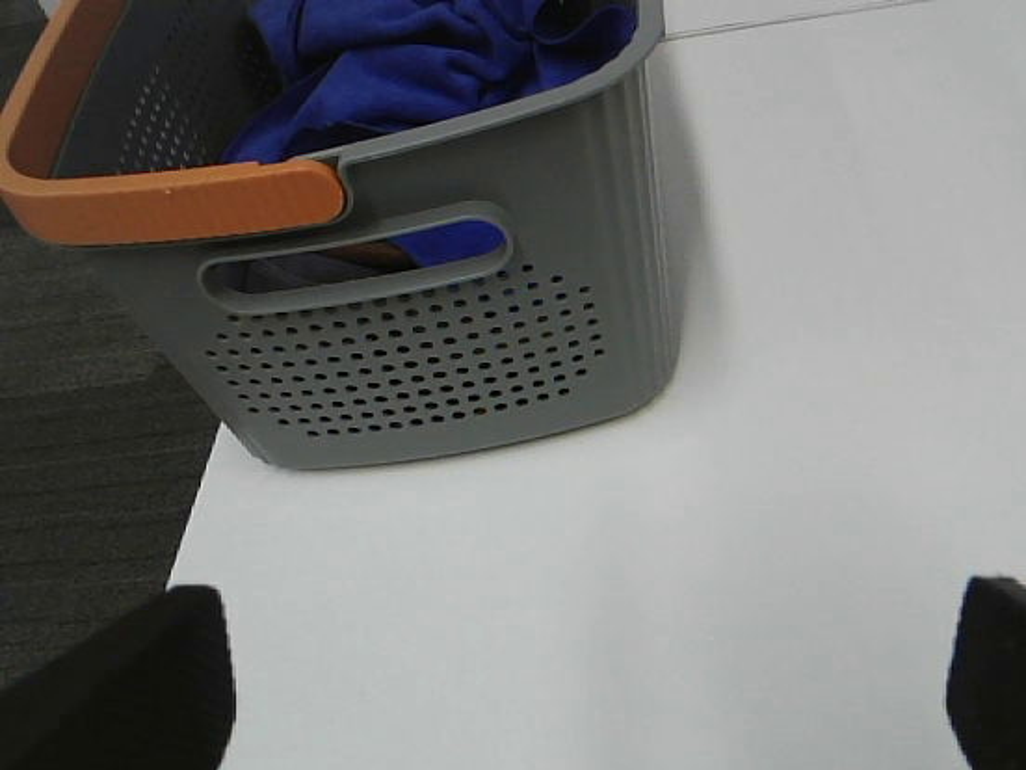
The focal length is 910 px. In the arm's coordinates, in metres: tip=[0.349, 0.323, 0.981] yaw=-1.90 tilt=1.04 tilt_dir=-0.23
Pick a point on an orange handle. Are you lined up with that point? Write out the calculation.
Orange handle: at (168, 196)
Going straight down, the gripper lands: below the picture
Gap right in the picture ≈ -0.154 m
Gap up in the picture ≈ 0.200 m
Picture right, in the arm's axes = (cos(yaw), sin(yaw)) = (cos(-1.90), sin(-1.90)) = (-0.323, -0.946)
Picture up, in the arm's axes = (-sin(yaw), cos(yaw)) = (0.946, -0.323)
Move = gap right × picture right + gap up × picture up = -0.154 × (-0.323, -0.946) + 0.200 × (0.946, -0.323) = (0.239, 0.081) m
Target = tip + move = (0.349, 0.323) + (0.239, 0.081) = (0.588, 0.404) m
Length of the move = √(0.239² + 0.081²) = 0.252 m
Lined up (within 0.02 m)? 0.252 ≥ 0.02, so no
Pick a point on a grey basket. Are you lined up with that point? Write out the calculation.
Grey basket: at (447, 354)
Going straight down, the gripper lands: below the picture
Gap right in the picture ≈ -0.089 m
Gap up in the picture ≈ 0.213 m
Picture right, in the arm's axes = (cos(yaw), sin(yaw)) = (cos(-1.90), sin(-1.90)) = (-0.323, -0.946)
Picture up, in the arm's axes = (-sin(yaw), cos(yaw)) = (0.946, -0.323)
Move = gap right × picture right + gap up × picture up = -0.089 × (-0.323, -0.946) + 0.213 × (0.946, -0.323) = (0.230, 0.015) m
Target = tip + move = (0.349, 0.323) + (0.230, 0.015) = (0.579, 0.338) m
Length of the move = √(0.230² + 0.015²) = 0.230 m
Lined up (within 0.02 m)? 0.230 ≥ 0.02, so no
